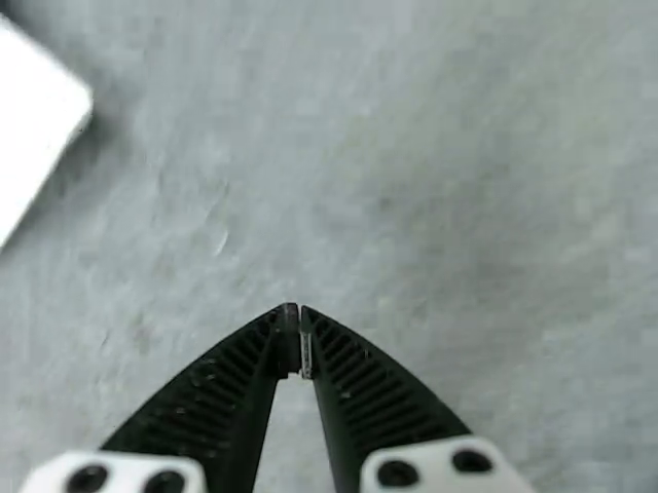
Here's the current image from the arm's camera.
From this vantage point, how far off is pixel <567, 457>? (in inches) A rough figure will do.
Approximately 10 inches

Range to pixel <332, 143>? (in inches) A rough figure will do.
Approximately 10 inches

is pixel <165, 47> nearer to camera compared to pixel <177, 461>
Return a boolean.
False

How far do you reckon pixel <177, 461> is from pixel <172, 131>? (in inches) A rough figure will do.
Approximately 8 inches

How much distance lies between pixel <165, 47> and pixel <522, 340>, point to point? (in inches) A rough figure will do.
Approximately 9 inches

